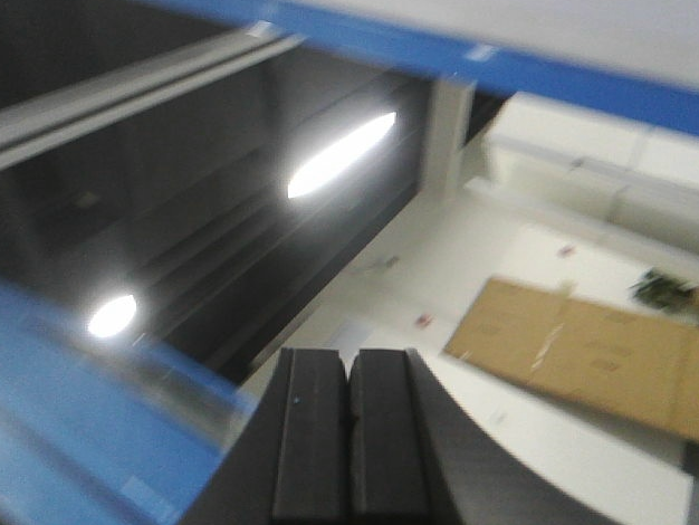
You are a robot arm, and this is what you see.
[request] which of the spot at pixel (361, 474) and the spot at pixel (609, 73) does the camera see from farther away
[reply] The spot at pixel (609, 73).
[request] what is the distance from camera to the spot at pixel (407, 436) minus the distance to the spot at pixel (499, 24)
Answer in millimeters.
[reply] Around -388 millimeters.
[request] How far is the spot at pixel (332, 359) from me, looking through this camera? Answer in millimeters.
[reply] Around 113 millimeters.
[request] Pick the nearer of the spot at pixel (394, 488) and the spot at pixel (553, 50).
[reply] The spot at pixel (394, 488).
